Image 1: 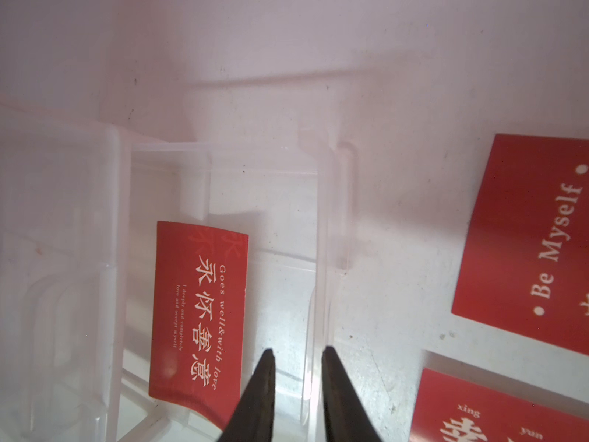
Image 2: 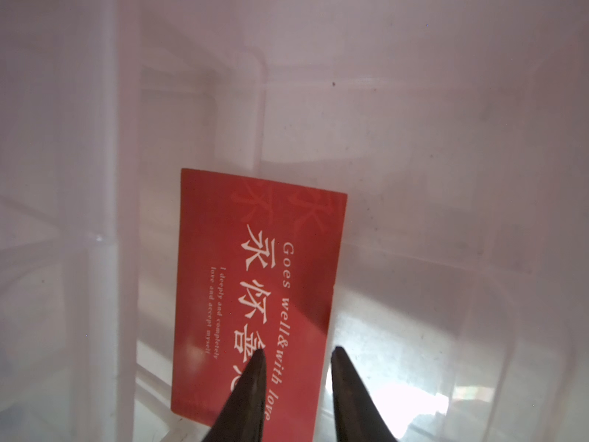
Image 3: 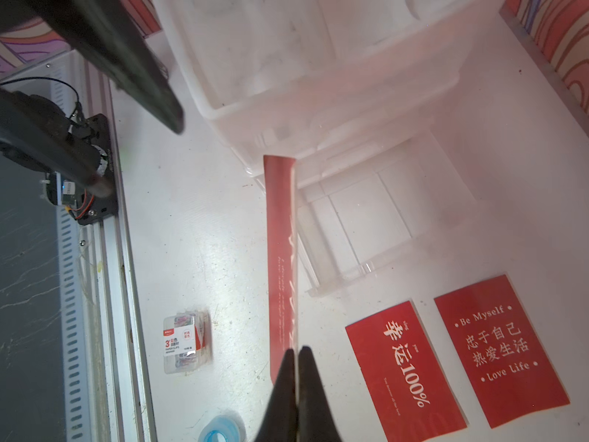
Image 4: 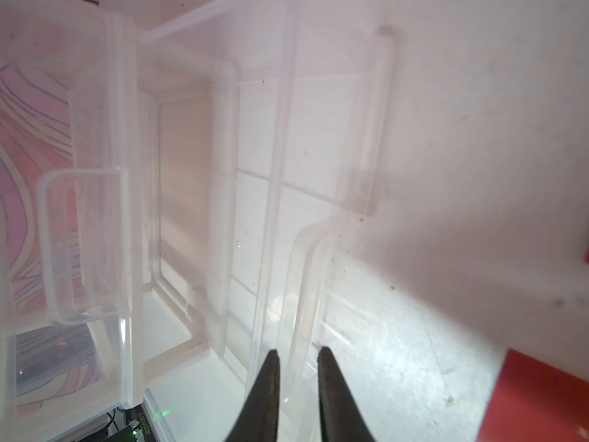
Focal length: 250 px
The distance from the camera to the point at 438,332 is 0.103 meters.
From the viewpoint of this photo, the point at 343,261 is 0.132 meters away.
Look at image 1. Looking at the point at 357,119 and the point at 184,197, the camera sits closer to the point at 357,119.
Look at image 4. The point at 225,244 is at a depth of 0.208 meters.
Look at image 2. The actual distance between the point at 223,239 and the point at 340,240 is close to 0.060 meters.
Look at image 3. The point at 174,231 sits 0.414 meters from the camera.
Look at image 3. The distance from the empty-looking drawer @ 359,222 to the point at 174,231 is 0.299 meters.
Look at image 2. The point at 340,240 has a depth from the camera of 0.112 meters.
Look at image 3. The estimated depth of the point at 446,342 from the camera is 0.315 meters.
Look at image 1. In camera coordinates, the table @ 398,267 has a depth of 0.150 meters.
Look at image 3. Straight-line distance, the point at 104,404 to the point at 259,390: 0.235 meters.
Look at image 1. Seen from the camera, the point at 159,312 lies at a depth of 0.214 meters.
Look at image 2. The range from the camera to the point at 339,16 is 0.107 meters.
